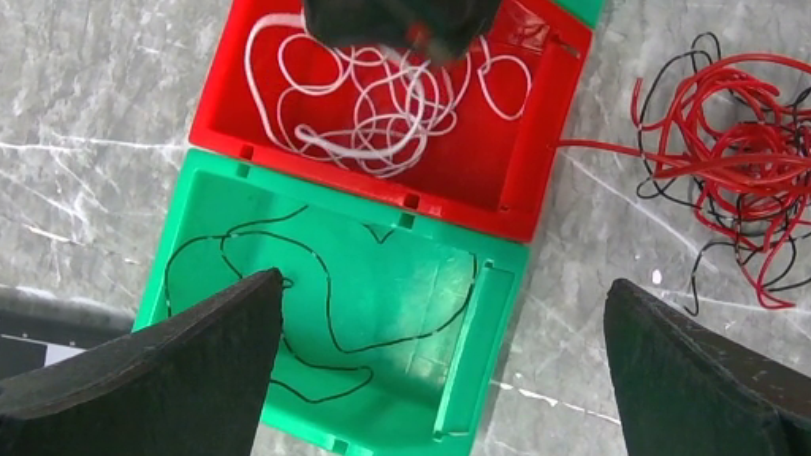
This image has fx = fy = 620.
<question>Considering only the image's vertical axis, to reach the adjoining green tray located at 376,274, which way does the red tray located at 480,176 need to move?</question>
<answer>down</answer>
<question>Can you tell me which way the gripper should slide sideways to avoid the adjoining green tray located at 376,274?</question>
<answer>right</answer>
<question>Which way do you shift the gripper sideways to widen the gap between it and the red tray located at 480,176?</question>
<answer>left</answer>
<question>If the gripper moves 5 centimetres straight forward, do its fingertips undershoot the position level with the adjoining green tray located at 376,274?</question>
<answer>yes</answer>
